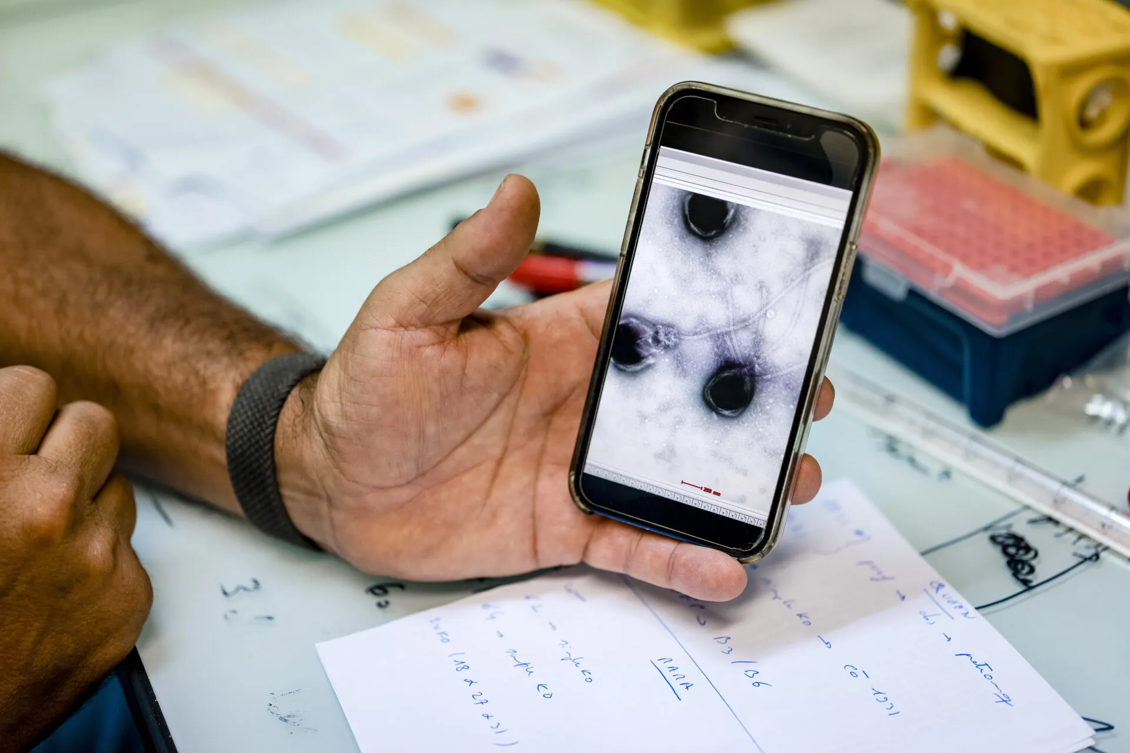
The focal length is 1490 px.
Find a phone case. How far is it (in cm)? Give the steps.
Pixel: (823, 329)
Edges: (738, 559), (782, 102)
Apparent size = sqrt((782 - 738)^2 + (559 - 102)^2) = 459 px
Real size ≈ 14.1 cm
Distance = focal length * real size / apparent size = 1490 * 14.1 / 459 = 45.8 cm
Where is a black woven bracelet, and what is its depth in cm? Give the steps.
Pixel: (261, 442)
Edges: (259, 527), (272, 358)
Apparent size = sqrt((272 - 259)^2 + (527 - 358)^2) = 169 px
Real size ≈ 5.9 cm
Distance = focal length * real size / apparent size = 1490 * 5.9 / 169 = 52.0 cm
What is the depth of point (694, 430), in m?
0.474
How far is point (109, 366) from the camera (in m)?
0.568
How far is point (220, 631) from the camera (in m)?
0.487
